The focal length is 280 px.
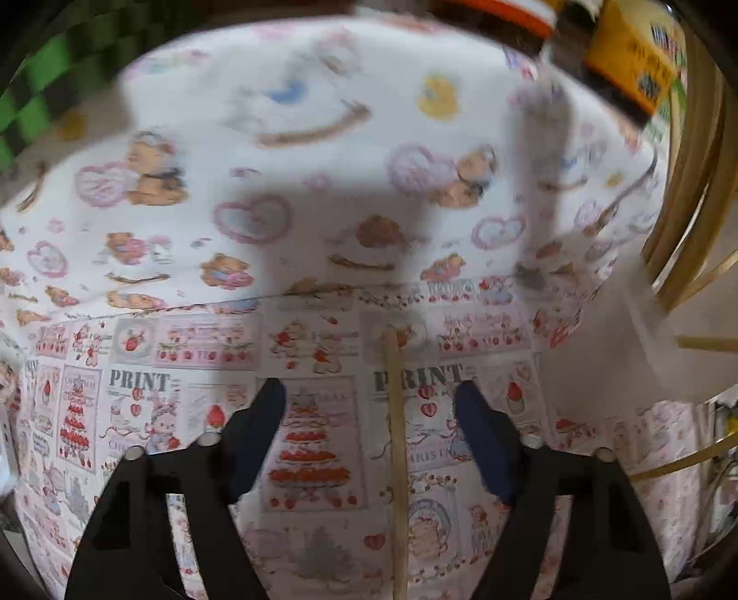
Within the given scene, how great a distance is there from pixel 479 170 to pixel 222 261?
13.1 centimetres

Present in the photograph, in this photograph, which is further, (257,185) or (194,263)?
(194,263)

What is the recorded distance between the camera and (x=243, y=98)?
6.4 cm

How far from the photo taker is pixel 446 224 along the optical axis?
0.137m

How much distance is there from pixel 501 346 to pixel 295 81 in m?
0.179

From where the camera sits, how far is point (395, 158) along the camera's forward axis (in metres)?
0.097

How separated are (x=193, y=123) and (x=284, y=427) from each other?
0.140m

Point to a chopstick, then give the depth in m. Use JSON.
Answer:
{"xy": [398, 462], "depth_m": 0.129}

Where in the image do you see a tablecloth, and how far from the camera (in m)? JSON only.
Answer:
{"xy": [139, 383], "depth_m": 0.128}

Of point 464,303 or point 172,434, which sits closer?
point 172,434

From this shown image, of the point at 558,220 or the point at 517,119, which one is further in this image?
the point at 558,220

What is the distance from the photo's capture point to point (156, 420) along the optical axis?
121 mm

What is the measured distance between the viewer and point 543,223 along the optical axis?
14.5cm

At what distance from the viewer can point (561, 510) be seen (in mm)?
115

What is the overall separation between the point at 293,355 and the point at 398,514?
0.103 meters

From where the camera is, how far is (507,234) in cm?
15.1

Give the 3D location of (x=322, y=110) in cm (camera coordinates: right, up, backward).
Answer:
(-1.4, 6.4, -7.4)

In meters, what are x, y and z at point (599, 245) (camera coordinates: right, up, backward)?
(0.198, 0.053, -0.177)

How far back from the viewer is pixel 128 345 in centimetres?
13.8
